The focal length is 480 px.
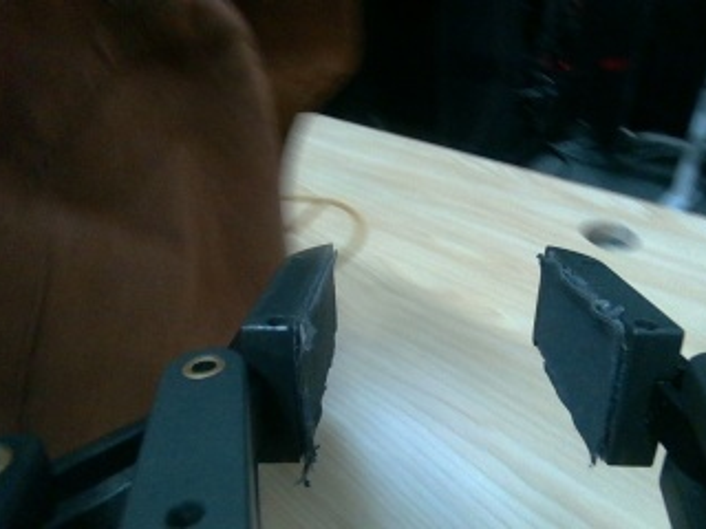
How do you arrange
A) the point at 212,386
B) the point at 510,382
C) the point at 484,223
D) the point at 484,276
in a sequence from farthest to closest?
the point at 484,223 > the point at 484,276 > the point at 510,382 > the point at 212,386

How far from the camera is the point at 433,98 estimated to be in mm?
1594

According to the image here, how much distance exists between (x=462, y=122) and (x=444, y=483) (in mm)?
1487

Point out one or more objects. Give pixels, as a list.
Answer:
- brown cloth (89, 199)

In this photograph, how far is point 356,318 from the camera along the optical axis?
1.320 ft

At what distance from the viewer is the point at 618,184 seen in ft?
5.614

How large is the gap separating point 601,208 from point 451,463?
0.349 metres

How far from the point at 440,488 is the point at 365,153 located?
51.0 cm

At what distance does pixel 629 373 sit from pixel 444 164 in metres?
0.589

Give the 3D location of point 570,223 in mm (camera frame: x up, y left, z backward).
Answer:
(42, -227, -482)

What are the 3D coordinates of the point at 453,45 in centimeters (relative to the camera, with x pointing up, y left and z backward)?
(68.3, -31.4, -146.6)

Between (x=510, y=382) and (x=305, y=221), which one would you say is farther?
(x=305, y=221)

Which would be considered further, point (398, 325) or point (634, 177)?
point (634, 177)

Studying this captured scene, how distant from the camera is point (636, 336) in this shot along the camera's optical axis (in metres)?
0.066

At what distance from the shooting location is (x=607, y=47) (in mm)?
1555

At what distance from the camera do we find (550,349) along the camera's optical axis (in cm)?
9.3

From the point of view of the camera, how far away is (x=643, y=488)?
0.257 metres

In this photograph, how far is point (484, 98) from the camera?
152.1 centimetres
